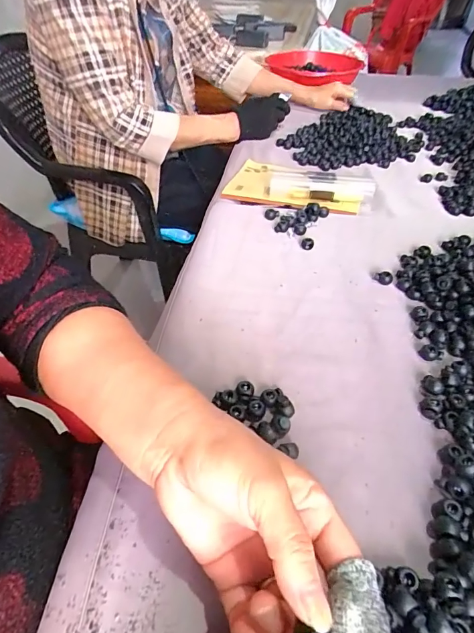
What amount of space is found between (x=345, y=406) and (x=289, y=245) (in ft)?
0.790

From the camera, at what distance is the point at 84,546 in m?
0.250

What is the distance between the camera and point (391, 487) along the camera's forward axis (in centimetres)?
28.0

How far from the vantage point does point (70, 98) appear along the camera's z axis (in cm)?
75.2

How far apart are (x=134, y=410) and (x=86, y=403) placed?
1.83 inches

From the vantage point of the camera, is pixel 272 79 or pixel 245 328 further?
pixel 272 79

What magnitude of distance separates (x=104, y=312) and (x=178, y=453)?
127 millimetres

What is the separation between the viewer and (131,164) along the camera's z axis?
2.634 ft

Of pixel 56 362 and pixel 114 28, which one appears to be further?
pixel 114 28

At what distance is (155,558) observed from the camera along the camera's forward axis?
0.824 feet

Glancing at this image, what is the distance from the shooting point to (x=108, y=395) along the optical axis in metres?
0.245

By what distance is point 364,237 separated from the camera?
51.7cm

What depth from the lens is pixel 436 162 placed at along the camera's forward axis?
2.477 feet

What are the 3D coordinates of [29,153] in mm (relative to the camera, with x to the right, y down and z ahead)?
(-398, -312, 746)

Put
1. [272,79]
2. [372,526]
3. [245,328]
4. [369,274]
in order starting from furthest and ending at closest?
1. [272,79]
2. [369,274]
3. [245,328]
4. [372,526]

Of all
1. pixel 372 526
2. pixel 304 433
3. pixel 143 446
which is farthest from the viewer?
pixel 304 433

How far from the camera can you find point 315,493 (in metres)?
0.216

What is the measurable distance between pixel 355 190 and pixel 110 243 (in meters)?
0.559

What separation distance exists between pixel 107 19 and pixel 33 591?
2.551 ft

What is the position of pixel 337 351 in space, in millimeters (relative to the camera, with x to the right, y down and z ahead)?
(97, 34, 375)

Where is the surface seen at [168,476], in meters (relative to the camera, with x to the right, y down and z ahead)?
(-0.038, 0.088, 0.214)

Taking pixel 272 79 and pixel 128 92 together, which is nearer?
pixel 128 92

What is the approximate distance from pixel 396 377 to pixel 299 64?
1010mm
